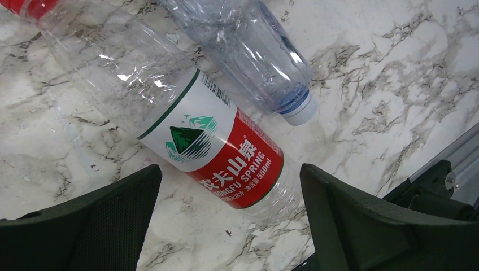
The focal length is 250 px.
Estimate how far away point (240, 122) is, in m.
0.166
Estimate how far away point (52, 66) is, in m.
0.163
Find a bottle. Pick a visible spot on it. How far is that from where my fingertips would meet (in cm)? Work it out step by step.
Where the fingertips would meet: pixel (229, 169), depth ≈ 14.9 cm
Bottle: pixel (235, 28), depth ≈ 21.2 cm
Ahead = object depth − fingertip depth = 21.2 − 14.9 = 6.3 cm
Right of the fingertips ≈ 0.2 cm
Down from the fingertips ≈ -11.4 cm
Total distance = √(ahead² + right² + down²) = √(6.3² + 0.2² + (-11.4)²) = 13.0 cm
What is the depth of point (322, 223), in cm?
11.2
